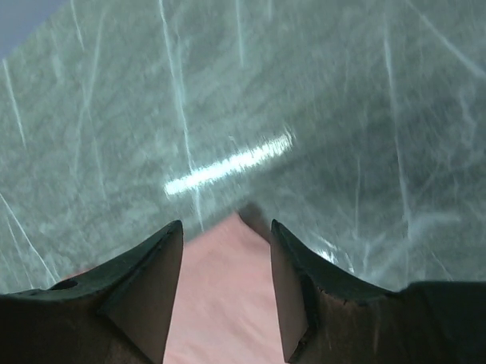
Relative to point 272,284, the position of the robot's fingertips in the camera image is higher.
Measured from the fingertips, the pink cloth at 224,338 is 11.1 cm away.
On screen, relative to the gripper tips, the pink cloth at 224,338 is lower.
